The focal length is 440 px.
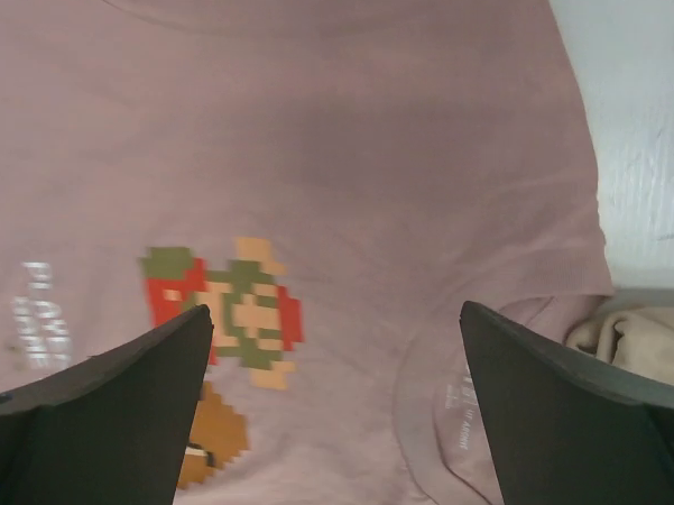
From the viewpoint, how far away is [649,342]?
185 mm

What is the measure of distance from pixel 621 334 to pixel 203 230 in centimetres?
22.8

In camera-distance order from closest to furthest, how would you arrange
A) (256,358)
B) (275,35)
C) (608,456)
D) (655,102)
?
(608,456) < (655,102) < (275,35) < (256,358)

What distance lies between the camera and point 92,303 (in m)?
0.295

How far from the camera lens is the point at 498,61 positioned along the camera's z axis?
21.4cm

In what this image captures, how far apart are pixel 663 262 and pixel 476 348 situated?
0.450 feet

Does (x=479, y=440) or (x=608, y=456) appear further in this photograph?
(x=479, y=440)

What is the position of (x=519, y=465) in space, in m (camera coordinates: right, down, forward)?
(0.044, 0.051, 0.102)

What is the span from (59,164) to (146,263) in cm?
8.2

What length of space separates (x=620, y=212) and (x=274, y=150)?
0.180 metres

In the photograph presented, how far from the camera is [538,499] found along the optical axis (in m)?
0.092

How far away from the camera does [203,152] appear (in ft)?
0.837

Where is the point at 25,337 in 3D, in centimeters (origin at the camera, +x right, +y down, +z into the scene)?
(-22.8, 6.2, 31.4)

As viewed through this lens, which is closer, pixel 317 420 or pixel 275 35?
pixel 275 35

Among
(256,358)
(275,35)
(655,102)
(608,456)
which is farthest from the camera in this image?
(256,358)

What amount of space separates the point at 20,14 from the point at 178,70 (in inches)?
4.05

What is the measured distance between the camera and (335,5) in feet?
0.732

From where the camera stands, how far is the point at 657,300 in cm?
20.6

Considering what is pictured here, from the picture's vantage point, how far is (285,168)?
9.74 inches

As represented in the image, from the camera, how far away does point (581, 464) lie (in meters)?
0.076

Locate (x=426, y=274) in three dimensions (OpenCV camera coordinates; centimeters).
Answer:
(5.0, 1.2, 24.4)

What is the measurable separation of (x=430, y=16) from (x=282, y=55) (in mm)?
78

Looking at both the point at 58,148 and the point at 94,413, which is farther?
the point at 58,148
